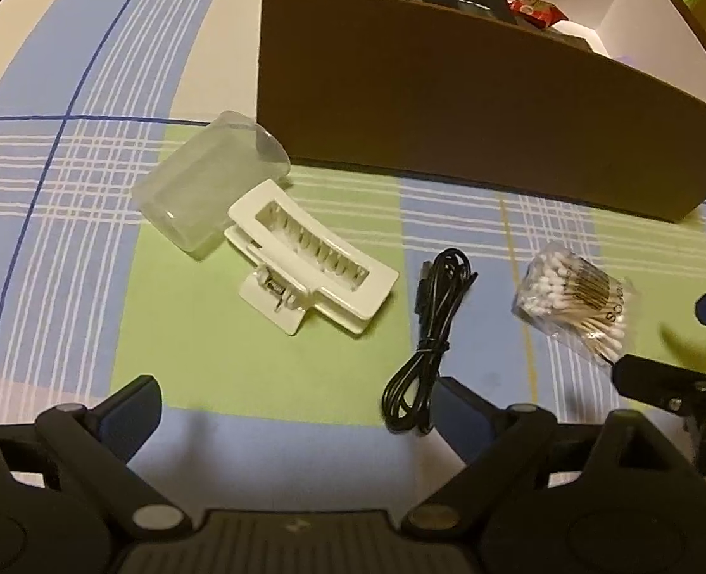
Q1. What's the camera's distance to pixel (22, 379), in m? No need to be exact.
A1. 0.19 metres

Q2. Estimate how far from the lens pixel (199, 187) is. Give it in m. No need to be exact.
A2. 0.23 metres

Q3. Report the depth value at pixel (227, 64). Give it in m. No need to be exact.
A3. 0.29 metres

Q4. I want to know how far pixel (419, 274) is from the camera. Give it in m. No need to be exact.
A4. 0.26 metres

Q5. Which sits in front relative to the camera, pixel (537, 194) or pixel (392, 333)?
A5. Pixel (392, 333)

Q6. From the camera, how far is pixel (513, 441), in m? No need to be exact.
A6. 0.09 metres

